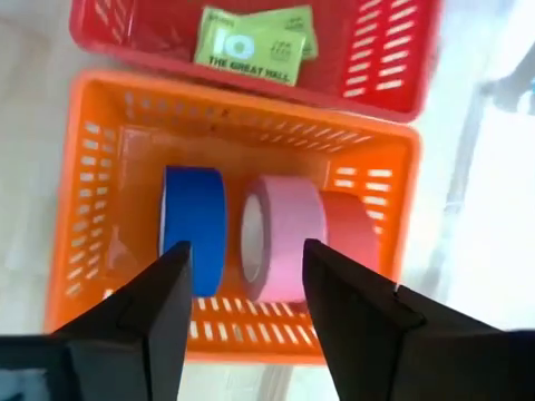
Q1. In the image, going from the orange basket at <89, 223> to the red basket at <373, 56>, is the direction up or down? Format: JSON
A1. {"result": "up"}

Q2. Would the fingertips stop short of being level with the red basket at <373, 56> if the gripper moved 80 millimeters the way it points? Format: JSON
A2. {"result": true}

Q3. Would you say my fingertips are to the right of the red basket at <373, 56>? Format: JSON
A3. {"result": false}

